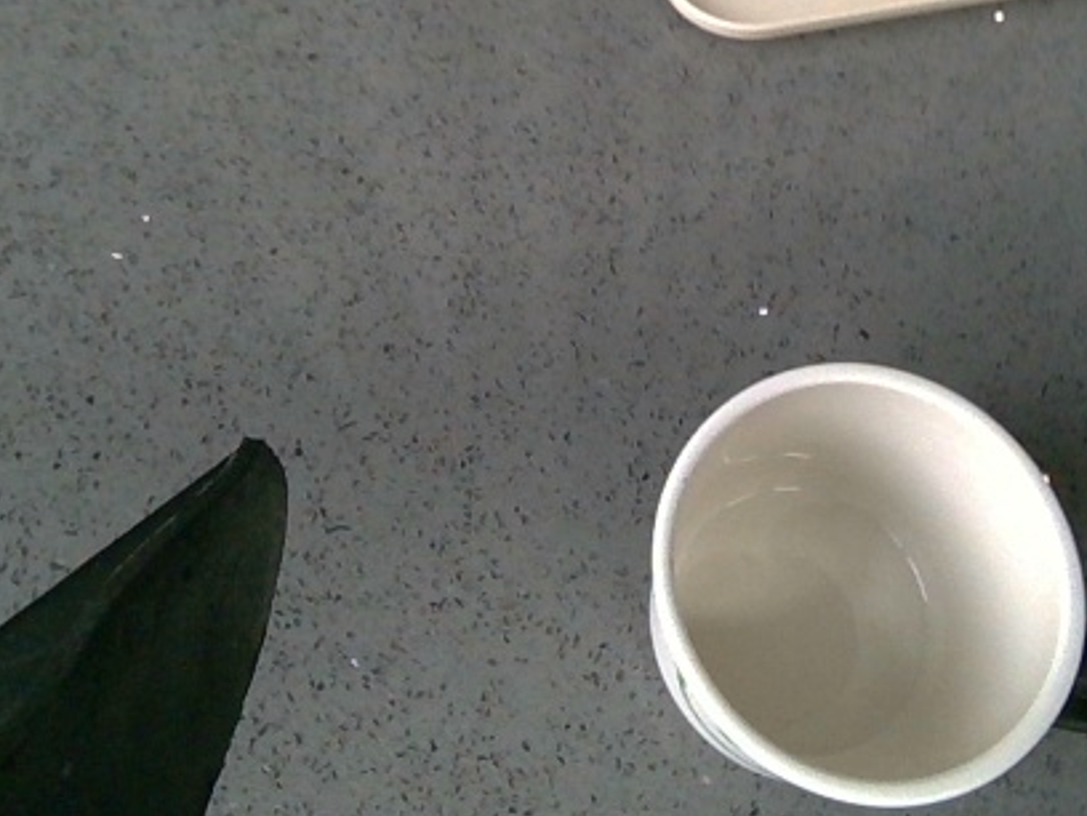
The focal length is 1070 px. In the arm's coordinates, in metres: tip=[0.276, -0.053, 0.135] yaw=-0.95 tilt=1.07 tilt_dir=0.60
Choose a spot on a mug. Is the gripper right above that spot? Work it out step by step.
Mug: at (869, 628)
Going straight down, the gripper lands at: (597, 757)
Offset right in the picture ≈ 0.077 m
Offset up in the picture ≈ 0.034 m
Picture right, in the arm's axes = (cos(yaw), sin(yaw)) = (cos(-0.95), sin(-0.95)) = (0.582, -0.813)
Picture up, in the arm's axes = (-sin(yaw), cos(yaw)) = (0.813, 0.582)
Move = offset right · picture right + offset up · picture up = 0.077 · (0.582, -0.813) + 0.034 · (0.813, 0.582) = (0.072, -0.043) m
Target = tip + move = (0.276, -0.053) + (0.072, -0.043) = (0.348, -0.096) m
Distance to move = √(0.072² + (-0.043)²) = 0.084 m
Lined up (within 0.02 m)? 0.084 ≥ 0.02, so no
